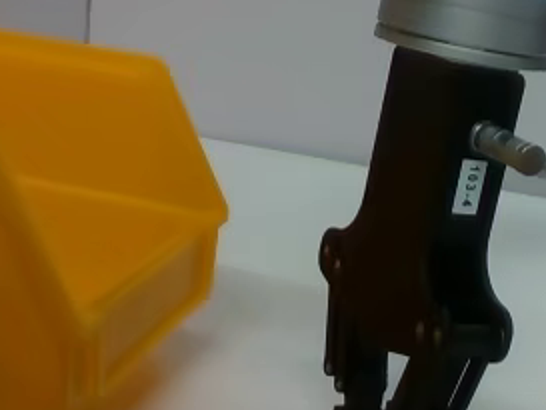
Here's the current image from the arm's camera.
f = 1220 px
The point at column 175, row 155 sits 0.505 m from the camera.
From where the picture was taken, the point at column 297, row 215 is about 0.718 m away.
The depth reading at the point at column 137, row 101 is 0.502 m.
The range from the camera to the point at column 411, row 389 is 0.380 m.
